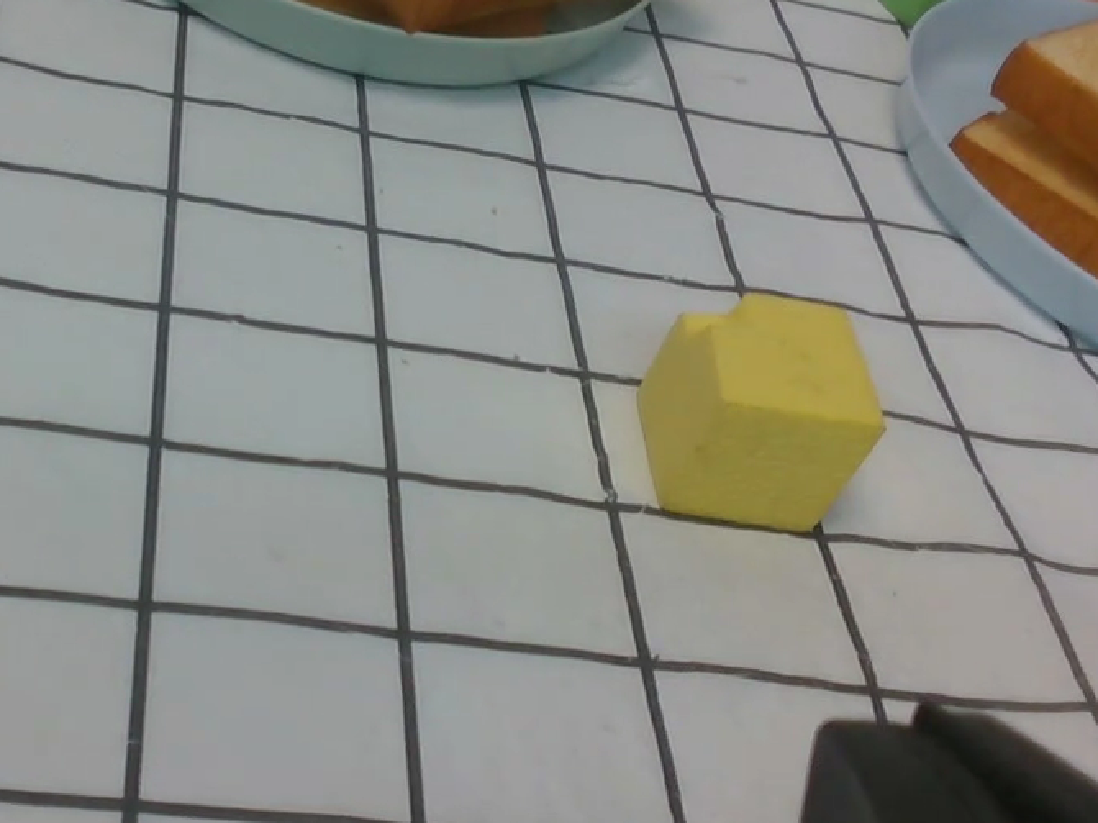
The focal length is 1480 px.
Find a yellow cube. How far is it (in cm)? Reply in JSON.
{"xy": [764, 412], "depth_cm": 29.3}
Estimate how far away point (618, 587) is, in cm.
29.6
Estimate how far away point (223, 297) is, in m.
0.326
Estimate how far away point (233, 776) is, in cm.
24.6
